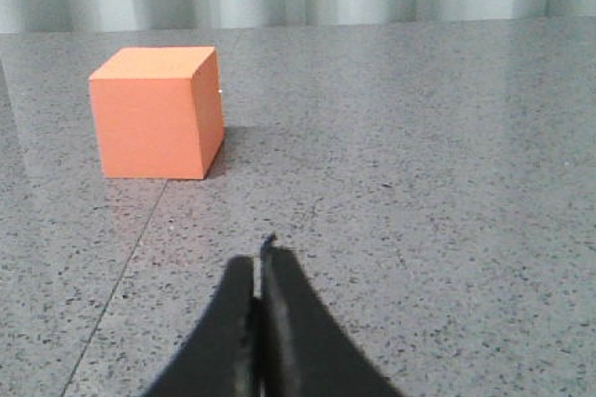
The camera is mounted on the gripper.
- gap fingertips the orange cube: 0.257 meters
